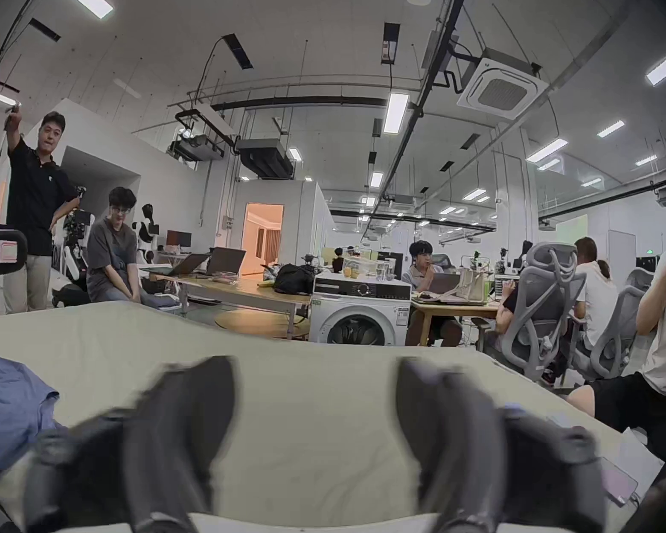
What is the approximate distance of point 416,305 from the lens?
54.47 inches

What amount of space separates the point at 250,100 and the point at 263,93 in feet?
6.83

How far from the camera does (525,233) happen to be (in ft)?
16.97

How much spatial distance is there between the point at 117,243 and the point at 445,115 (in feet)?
24.70

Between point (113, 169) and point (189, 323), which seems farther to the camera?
point (113, 169)

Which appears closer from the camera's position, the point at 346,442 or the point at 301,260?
the point at 346,442

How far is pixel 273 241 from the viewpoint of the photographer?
660.7 centimetres

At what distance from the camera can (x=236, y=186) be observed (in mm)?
6342

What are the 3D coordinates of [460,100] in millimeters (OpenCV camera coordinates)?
(1840, -2261, 2566)

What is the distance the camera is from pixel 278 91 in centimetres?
496.8

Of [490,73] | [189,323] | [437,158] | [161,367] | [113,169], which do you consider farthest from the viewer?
[437,158]

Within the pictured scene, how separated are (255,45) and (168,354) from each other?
5735 millimetres

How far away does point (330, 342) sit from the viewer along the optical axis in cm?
144.4

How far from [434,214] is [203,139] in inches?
319.26

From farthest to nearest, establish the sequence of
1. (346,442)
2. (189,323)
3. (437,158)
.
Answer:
(437,158)
(189,323)
(346,442)

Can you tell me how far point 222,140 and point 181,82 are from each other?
2.12 metres

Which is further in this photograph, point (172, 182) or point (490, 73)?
point (172, 182)

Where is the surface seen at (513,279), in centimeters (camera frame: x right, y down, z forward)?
(147.4, 12.8, 163.3)

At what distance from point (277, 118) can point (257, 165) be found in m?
2.24

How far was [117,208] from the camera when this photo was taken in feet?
3.85

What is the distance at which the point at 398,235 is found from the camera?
863.1cm

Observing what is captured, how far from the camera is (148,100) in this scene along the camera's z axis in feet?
14.75

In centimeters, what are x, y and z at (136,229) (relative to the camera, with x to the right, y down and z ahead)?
(-306.1, -54.3, 293.5)
